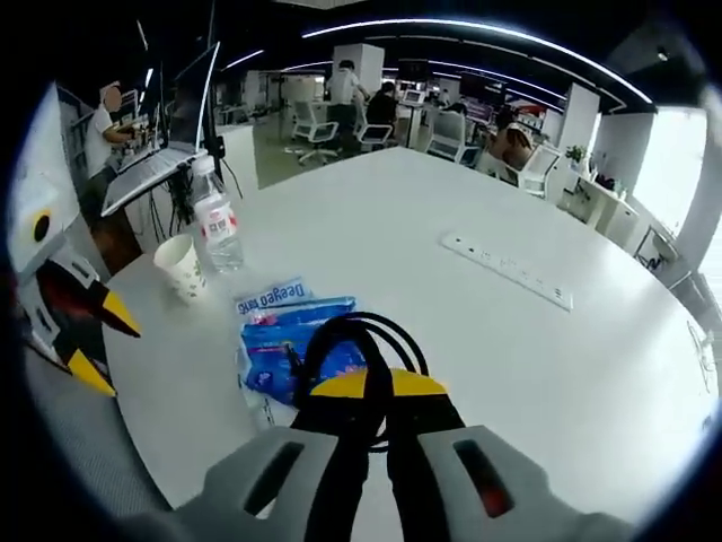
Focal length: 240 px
Is the distance from the camera to the point at (396, 128) smaller than the distance from the camera to the point at (510, 141)?
No.

For the point at (469, 108) and the point at (549, 162), which is farther from the camera?
The point at (469, 108).

Find the distance between the point at (350, 123) and the camera.
Around 2.78 m.

what's the real distance the point at (350, 123) to the point at (281, 71)
Around 3.01 m.

